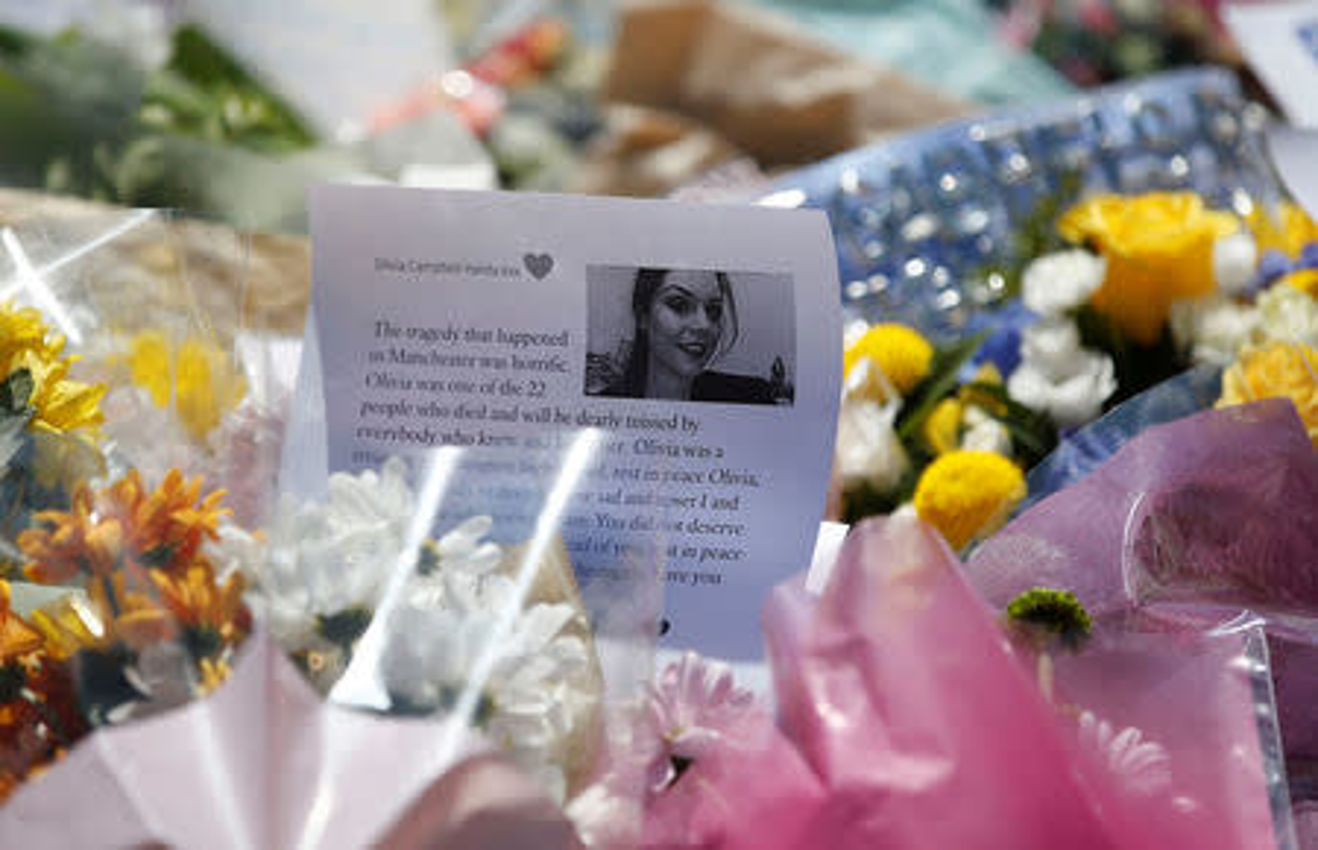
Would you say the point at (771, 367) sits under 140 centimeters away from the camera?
yes

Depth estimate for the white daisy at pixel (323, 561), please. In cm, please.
approx. 56 centimeters

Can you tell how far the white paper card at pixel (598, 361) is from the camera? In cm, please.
approx. 63 centimeters

